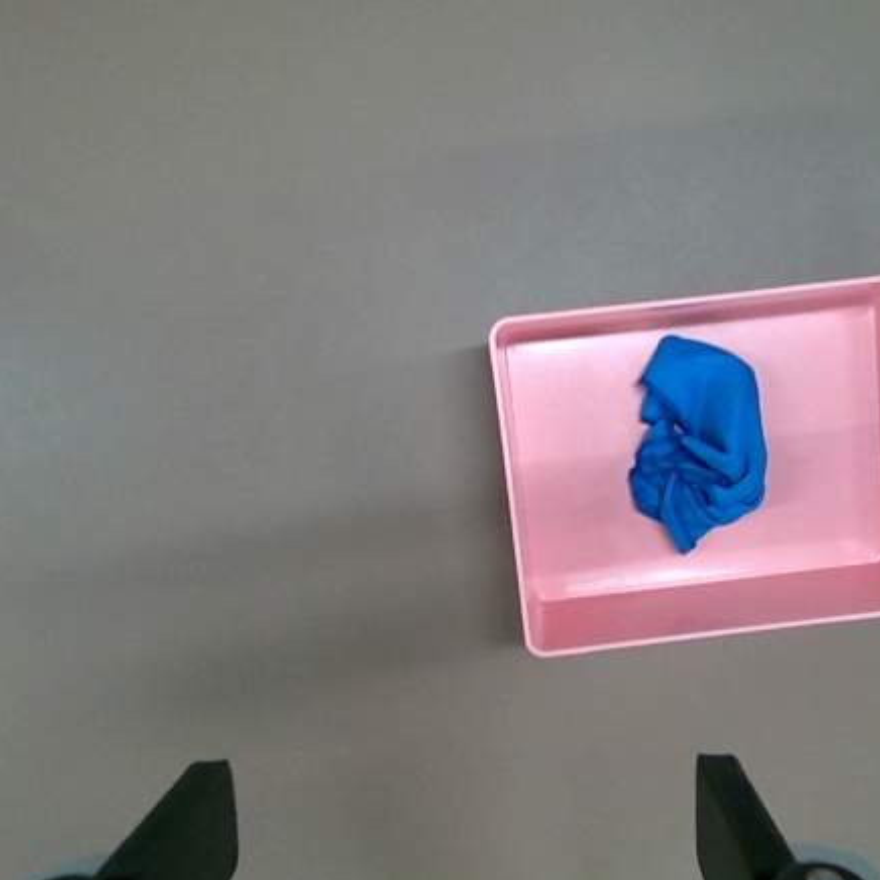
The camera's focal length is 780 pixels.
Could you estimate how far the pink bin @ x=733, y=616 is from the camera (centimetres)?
59.4 centimetres
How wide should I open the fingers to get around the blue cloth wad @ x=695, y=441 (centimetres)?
9.6 centimetres
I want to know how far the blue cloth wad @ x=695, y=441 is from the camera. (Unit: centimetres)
59.8 centimetres
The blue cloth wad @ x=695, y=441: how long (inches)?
6.4 inches
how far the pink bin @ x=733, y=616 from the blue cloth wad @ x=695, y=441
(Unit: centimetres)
13.7 centimetres
